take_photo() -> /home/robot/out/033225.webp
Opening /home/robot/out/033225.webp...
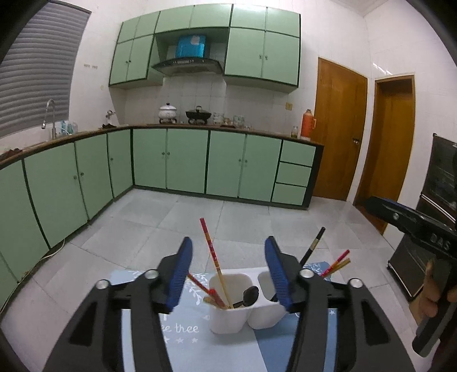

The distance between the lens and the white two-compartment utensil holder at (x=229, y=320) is 0.7 ft.
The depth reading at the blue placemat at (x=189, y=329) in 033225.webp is 0.8 ft.
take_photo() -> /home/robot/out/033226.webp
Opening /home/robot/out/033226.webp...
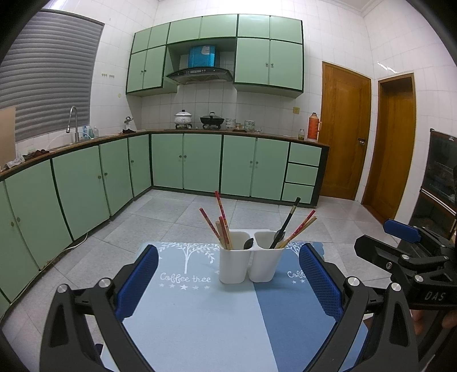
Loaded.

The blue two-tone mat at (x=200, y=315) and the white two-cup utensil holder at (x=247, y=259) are 0.5 ft apart.
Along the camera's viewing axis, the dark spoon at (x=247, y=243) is 1.2 ft out.
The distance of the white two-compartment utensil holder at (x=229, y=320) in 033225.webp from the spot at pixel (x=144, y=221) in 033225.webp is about 4.5 ft.
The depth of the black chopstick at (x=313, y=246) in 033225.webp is 0.8 ft.
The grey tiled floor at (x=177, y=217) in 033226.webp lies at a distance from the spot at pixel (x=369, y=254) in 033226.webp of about 5.5 ft.
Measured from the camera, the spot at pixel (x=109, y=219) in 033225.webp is 4.4 ft away.
